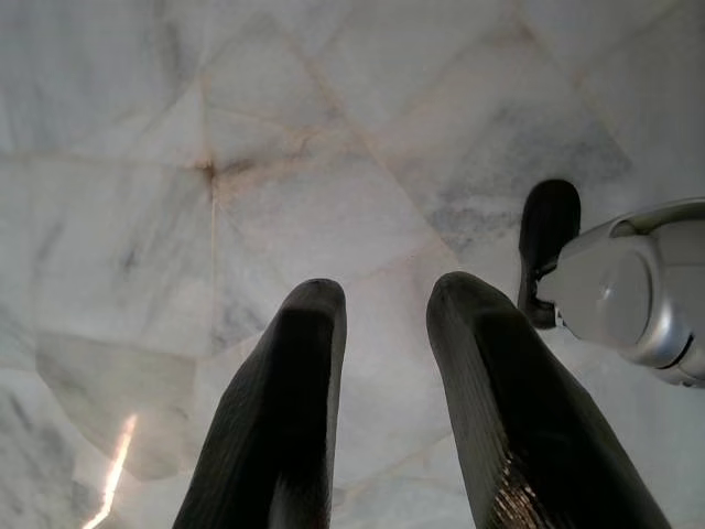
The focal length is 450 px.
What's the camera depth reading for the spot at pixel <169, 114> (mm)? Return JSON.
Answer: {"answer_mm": 703}
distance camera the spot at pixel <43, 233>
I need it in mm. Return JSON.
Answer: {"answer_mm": 817}
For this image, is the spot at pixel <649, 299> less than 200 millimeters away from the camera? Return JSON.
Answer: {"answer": false}
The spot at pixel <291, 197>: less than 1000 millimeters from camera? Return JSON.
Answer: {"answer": true}
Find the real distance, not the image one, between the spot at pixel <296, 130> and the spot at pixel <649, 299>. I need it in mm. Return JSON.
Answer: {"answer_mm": 521}
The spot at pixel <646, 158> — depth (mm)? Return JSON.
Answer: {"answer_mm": 583}
